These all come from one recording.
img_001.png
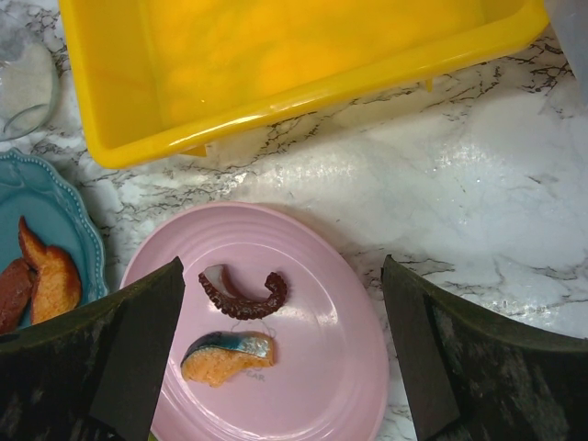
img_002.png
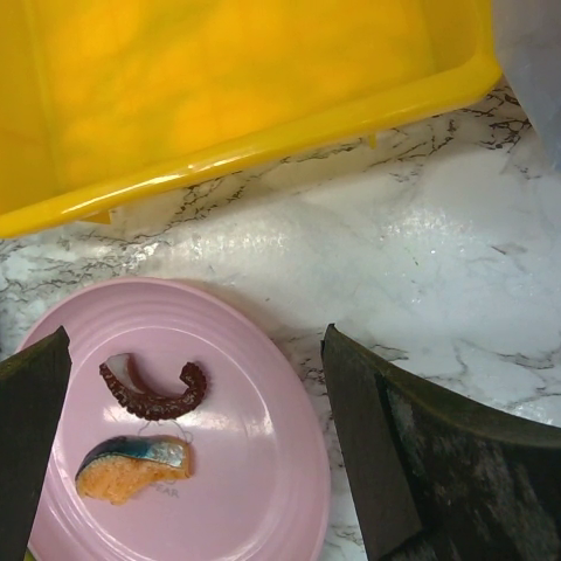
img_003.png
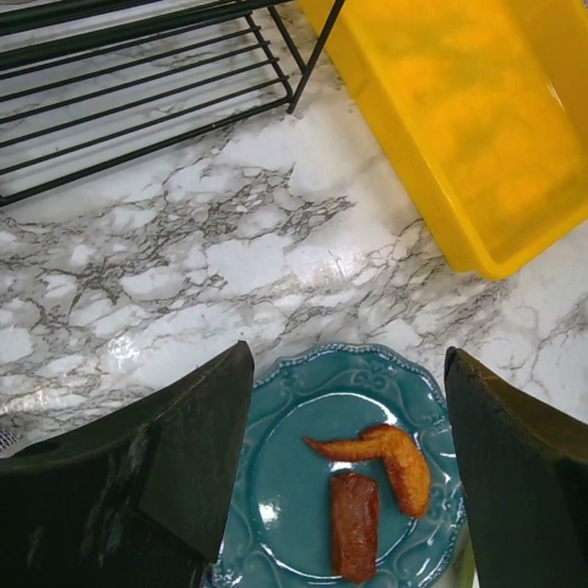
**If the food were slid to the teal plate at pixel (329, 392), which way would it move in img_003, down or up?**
up

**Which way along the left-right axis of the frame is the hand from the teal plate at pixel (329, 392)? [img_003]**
right

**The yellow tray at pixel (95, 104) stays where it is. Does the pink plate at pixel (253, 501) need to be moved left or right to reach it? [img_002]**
left

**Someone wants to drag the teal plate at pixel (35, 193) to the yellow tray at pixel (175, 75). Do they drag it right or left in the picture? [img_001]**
right

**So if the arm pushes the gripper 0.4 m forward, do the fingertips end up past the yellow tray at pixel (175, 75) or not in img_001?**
yes

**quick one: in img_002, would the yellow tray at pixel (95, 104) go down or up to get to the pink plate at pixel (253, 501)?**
down

